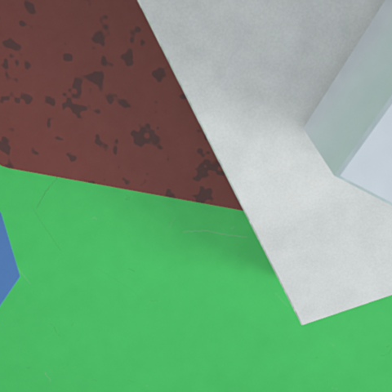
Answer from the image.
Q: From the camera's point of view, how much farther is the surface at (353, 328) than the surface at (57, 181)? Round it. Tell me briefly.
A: Looks like 3 centimetres.
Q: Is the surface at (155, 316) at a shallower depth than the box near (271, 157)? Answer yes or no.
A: no
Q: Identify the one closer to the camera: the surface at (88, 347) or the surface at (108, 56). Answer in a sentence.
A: Pretty sure it's the surface at (108, 56).
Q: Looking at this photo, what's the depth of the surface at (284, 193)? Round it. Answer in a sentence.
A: The depth is 16 centimetres.
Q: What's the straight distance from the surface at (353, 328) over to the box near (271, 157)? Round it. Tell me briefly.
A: Around 14 centimetres.
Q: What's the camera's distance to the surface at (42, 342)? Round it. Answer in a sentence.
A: I'd say 26 centimetres.
